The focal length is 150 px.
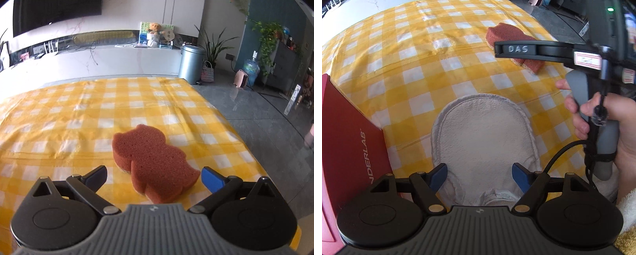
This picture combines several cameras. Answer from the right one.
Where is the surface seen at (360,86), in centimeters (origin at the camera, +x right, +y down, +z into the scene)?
(-19.0, -7.1, 16.7)

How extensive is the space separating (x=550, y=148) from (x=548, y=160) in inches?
0.76

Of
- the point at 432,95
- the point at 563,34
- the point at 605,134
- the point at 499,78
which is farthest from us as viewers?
the point at 563,34

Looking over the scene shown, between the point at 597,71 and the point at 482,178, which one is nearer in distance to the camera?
the point at 597,71

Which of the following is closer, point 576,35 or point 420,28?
point 420,28

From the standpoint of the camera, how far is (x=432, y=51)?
213mm

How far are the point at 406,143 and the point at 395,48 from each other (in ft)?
0.594

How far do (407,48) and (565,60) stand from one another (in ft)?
0.801

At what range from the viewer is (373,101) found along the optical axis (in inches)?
6.58

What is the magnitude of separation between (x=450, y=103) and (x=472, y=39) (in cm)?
15.2

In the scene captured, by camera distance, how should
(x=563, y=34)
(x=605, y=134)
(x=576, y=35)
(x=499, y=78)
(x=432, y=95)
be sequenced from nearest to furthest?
(x=605, y=134) < (x=432, y=95) < (x=499, y=78) < (x=563, y=34) < (x=576, y=35)

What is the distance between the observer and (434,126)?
0.171 metres

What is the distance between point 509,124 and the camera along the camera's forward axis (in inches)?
7.62

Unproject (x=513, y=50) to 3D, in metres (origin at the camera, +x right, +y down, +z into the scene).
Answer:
(0.035, -0.083, 0.131)

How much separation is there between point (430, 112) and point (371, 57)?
0.571 ft

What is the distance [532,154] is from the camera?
7.35 inches

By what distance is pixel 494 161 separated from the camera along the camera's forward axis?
0.175m

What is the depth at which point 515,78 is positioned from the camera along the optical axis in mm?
226

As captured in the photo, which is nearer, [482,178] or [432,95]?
[482,178]

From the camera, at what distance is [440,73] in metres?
0.202

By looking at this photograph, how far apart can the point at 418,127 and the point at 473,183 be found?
95 millimetres

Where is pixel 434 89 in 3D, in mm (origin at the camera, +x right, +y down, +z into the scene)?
(-62, -58, 191)

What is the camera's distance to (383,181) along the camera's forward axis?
0.076 m
